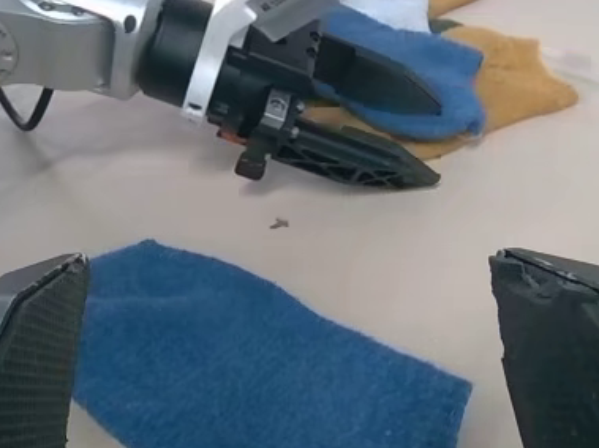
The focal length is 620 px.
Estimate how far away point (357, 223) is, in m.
0.262
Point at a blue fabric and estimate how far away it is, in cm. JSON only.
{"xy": [299, 437], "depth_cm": 18.1}
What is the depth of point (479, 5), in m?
0.422
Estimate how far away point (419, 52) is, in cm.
32.6
